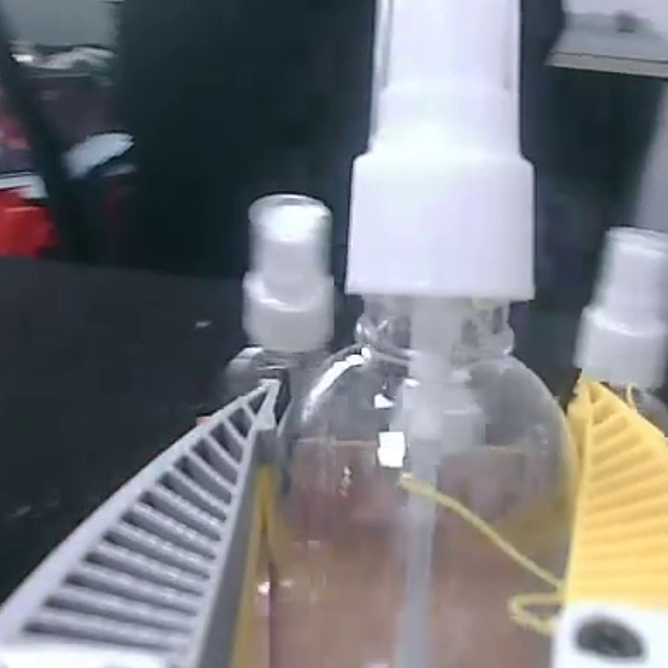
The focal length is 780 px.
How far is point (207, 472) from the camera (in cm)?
10.1
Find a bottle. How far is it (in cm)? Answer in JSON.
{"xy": [422, 422], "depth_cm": 10.3}
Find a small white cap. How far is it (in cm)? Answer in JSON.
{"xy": [288, 284], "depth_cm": 22.7}
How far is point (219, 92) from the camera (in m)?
0.652
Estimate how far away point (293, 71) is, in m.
0.628
